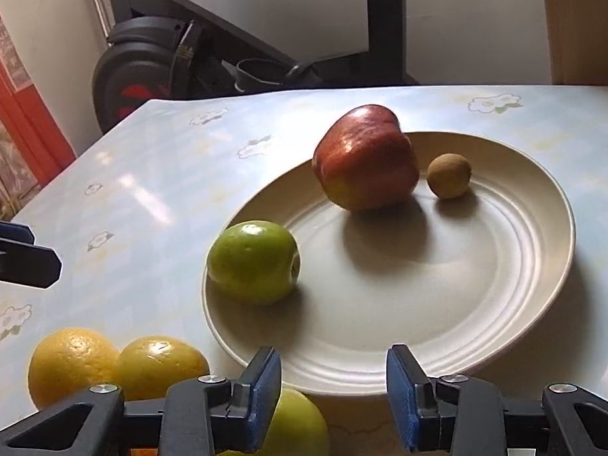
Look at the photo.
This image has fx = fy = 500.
(1) Tell me if the red apple at x=365, y=155 is wider than 11 centimeters. Yes or no?
Solution: no
(2) Tell me if the green apple at x=253, y=261 is wider than 9 centimeters. Yes or no?
Solution: no
(3) Tell me if the small brown fruit is wider than 1.5 centimeters. Yes or no?
Solution: yes
(4) Which is the closer of the two, the cream plate or the exercise bike?
Solution: The cream plate is nearer the lens.
(5) How far does the camera sit from the red apple at x=365, y=155?
Solution: 26.7 centimeters.
